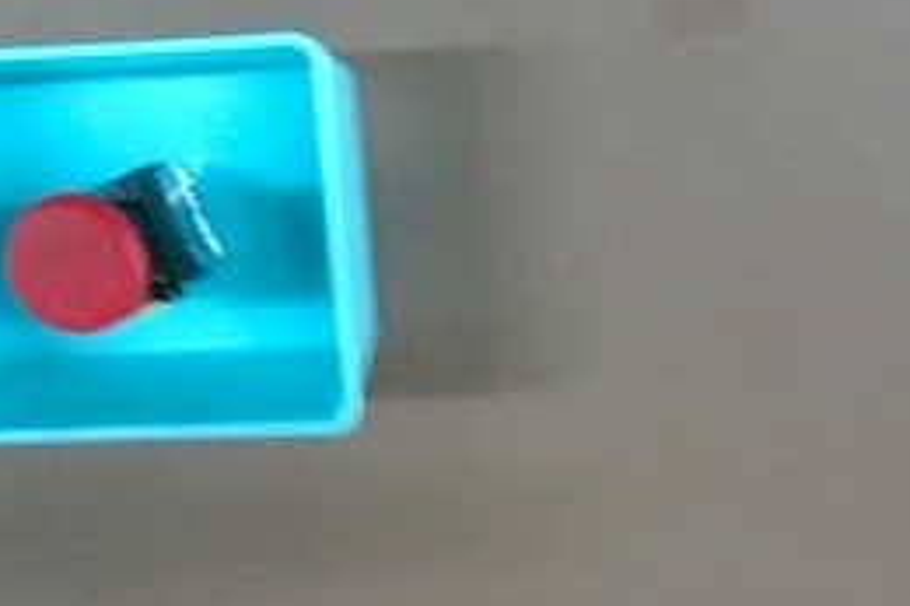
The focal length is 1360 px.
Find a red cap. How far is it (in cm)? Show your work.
Pixel: (75, 257)
Endpoints: (45, 198), (108, 323)
Apparent size = √((108 − 45)² + (323 − 198)²) = 140 px
True size ≈ 3.7 cm
Depth = focal length × true size / apparent size = 1360 × 3.7 / 140 = 35.9 cm
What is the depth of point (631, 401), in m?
0.453
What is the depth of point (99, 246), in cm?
36.5
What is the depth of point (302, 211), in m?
0.438
